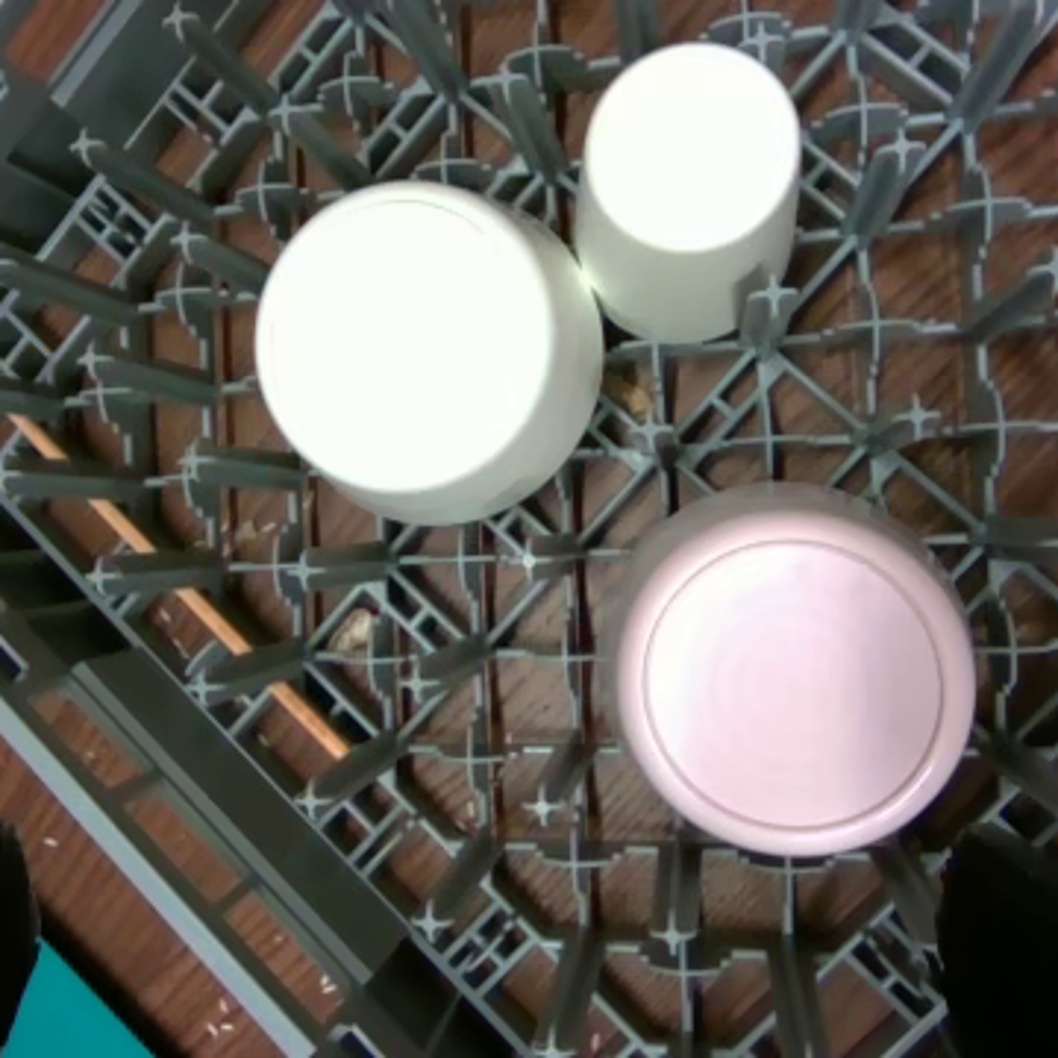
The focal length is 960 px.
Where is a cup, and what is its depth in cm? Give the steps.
Location: (427, 321)
Edges: (270, 274), (583, 430)
Apparent size = √((583 - 270)² + (430 - 274)²) = 350 px
Real size ≈ 11.3 cm
Distance from the camera = focal length · real size / apparent size = 960 · 11.3 / 350 = 31.0 cm
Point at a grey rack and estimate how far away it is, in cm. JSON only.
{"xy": [468, 950], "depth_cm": 37.6}
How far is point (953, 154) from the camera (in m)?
0.338
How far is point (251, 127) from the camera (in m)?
0.395
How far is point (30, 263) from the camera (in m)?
0.347
